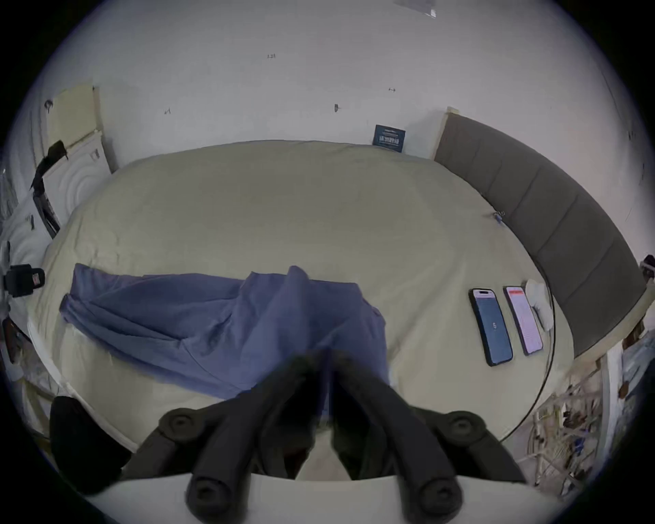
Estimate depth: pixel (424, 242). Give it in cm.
Approx. 37cm
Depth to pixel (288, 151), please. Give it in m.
Approx. 0.68m
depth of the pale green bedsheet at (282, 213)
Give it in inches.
Approx. 15in
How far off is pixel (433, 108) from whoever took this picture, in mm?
Approx. 734mm
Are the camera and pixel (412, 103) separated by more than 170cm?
No
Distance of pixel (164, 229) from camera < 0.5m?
Yes
